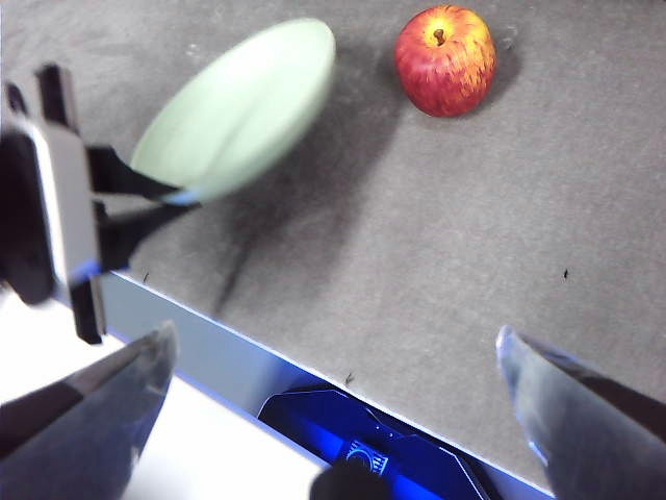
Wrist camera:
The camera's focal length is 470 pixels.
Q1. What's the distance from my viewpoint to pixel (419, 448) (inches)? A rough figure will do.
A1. 35 inches

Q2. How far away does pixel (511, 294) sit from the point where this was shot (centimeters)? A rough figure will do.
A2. 32 centimeters

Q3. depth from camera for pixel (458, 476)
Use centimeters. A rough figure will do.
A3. 86 centimeters

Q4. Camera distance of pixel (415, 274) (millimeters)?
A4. 343 millimeters

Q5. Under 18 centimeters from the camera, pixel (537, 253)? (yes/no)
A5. No

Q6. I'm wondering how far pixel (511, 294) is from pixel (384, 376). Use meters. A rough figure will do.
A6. 0.10 meters

